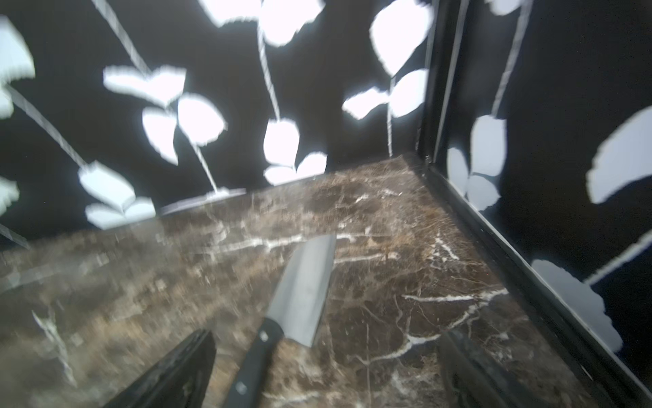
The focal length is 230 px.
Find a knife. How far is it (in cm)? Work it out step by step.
Position in the image: (290, 320)
Endpoints: (266, 315), (314, 337)
Apparent size = √((314 - 266)² + (337 - 315)²) = 53 px
True size ≈ 6.1 cm
Distance = focal length × true size / apparent size = 230 × 6.1 / 53 = 26.5 cm
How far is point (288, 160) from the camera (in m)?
0.445
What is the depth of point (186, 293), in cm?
29.9
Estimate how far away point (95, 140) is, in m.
0.376
